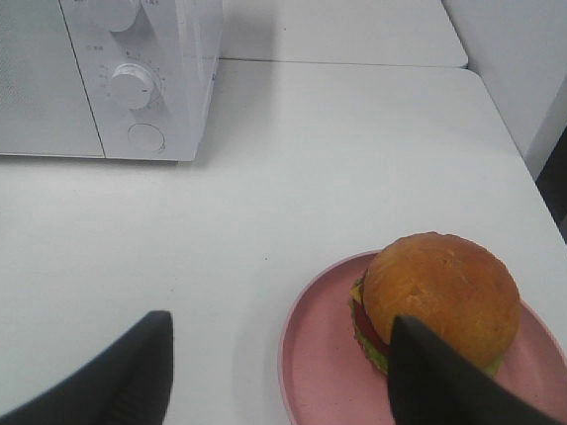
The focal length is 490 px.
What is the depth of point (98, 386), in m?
0.080
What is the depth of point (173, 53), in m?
0.424
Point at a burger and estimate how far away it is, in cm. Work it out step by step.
Position in the image: (439, 297)
Edge pixels: (349, 302), (520, 305)
Span in pixels = sqrt((520 - 349)^2 + (305 - 302)^2) = 171 px
Physical span: about 11.1 cm
Distance from the camera = focal length * physical span / span in pixels = 490 * 11.1 / 171 = 31.8 cm
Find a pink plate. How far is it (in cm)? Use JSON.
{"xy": [321, 386], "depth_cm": 34.1}
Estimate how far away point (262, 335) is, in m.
0.379
